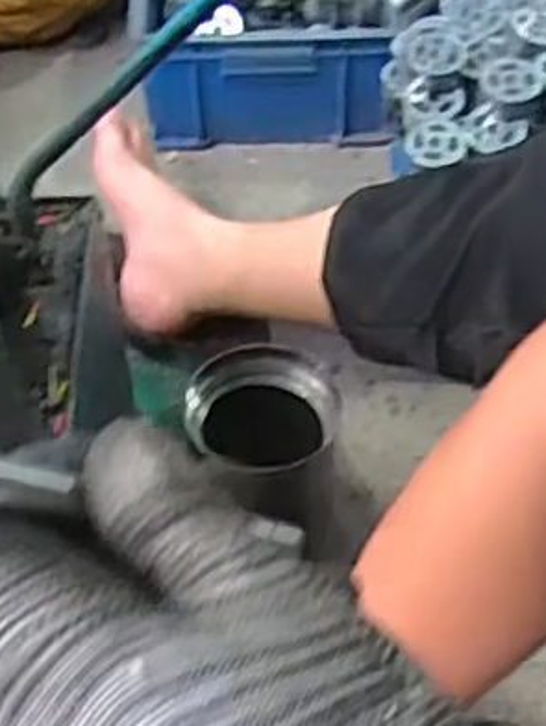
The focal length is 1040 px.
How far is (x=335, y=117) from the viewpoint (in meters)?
1.261

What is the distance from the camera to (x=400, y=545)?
42.8 cm

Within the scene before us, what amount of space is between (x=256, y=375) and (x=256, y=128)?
541 millimetres

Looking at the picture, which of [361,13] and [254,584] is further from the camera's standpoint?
[361,13]

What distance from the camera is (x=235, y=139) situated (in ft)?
4.209

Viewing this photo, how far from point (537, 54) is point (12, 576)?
2.923 ft

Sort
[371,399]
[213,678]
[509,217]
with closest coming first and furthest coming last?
[213,678], [509,217], [371,399]

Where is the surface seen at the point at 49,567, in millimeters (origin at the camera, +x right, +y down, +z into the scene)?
(-41, 37, 188)

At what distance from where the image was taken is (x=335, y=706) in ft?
0.557

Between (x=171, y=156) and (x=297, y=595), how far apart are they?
3.738 feet

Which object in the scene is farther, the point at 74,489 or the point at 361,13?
the point at 361,13

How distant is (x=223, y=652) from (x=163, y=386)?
0.861 m

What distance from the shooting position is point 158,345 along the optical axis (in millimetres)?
1025

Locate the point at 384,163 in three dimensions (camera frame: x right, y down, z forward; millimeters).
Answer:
(130, -231, 1236)

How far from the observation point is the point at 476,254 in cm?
71.1

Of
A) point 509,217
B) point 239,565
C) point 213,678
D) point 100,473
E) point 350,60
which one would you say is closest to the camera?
point 213,678

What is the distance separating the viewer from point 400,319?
76.2cm

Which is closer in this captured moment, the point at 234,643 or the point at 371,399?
the point at 234,643

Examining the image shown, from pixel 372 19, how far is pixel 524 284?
61.1 cm

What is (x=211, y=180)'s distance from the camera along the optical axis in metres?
1.245

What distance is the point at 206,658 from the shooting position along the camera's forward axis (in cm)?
17.0

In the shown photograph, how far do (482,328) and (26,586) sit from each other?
58.3 cm

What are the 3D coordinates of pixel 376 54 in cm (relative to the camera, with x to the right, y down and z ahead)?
(11.5, -34.0, 118.5)
